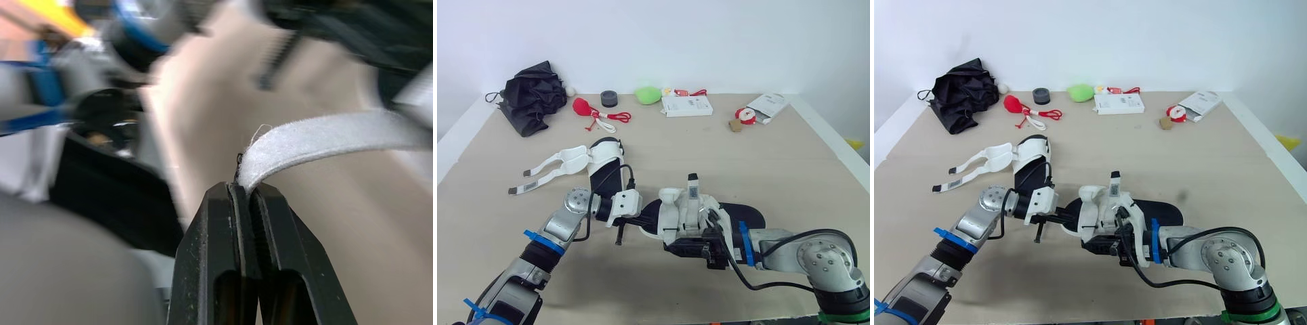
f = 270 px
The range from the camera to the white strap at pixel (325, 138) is 7.5 cm.
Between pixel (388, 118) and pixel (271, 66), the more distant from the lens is pixel (271, 66).
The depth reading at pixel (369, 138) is 7.4 cm.
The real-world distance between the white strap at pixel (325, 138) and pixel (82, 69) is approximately 22.8 cm.
